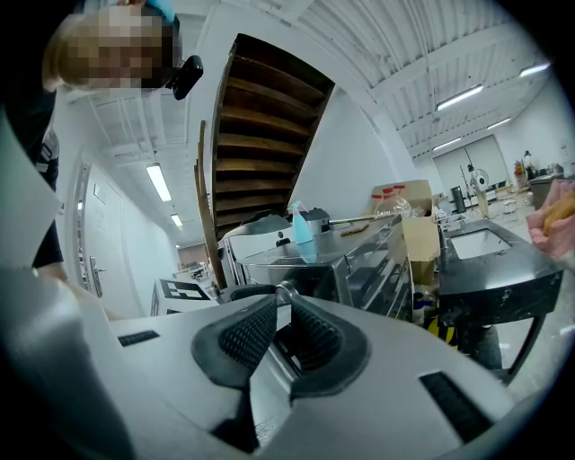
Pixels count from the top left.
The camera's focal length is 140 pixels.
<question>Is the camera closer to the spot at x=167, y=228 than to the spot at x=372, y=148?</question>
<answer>no</answer>
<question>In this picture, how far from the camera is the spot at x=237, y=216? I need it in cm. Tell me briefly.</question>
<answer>I'd say 209cm.</answer>
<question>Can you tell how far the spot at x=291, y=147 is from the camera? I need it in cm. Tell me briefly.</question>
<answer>Roughly 170cm.</answer>
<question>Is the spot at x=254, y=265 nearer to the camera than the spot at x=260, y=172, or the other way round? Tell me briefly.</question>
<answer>The spot at x=254, y=265.</answer>
